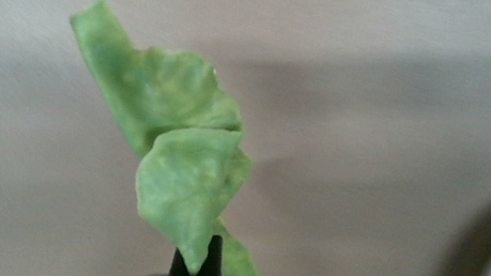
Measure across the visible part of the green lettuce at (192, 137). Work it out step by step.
True span ~ 3.6 cm
Edges: (140, 156), (240, 120)
Span in pixels = sqrt((240 - 140)**2 + (156 - 120)**2) = 106 px
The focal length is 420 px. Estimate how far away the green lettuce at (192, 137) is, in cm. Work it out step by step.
Depth = focal length * true span / span in pixels = 420 * 3.6 / 106 = 14.3 cm
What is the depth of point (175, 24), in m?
0.23
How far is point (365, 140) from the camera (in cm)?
24.2
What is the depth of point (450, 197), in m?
0.25
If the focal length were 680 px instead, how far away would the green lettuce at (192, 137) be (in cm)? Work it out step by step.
Depth = focal length * true span / span in pixels = 680 * 3.6 / 106 = 23.1 cm
